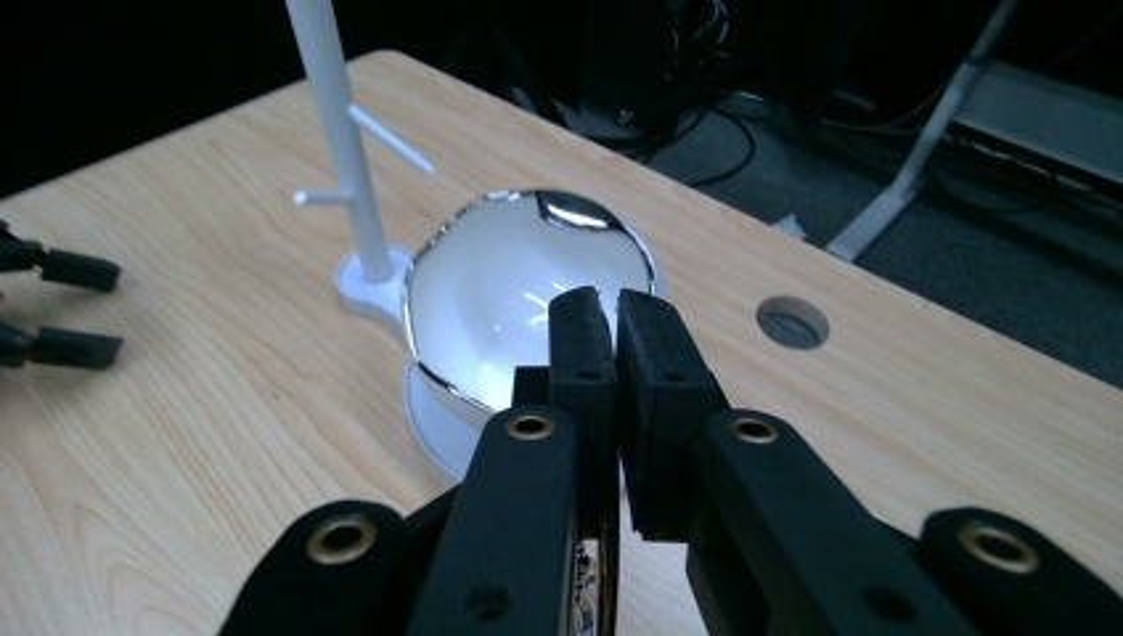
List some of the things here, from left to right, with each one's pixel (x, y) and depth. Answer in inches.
- white stand: [382, 300]; 15.2 in
- white stand: [901, 192]; 58.2 in

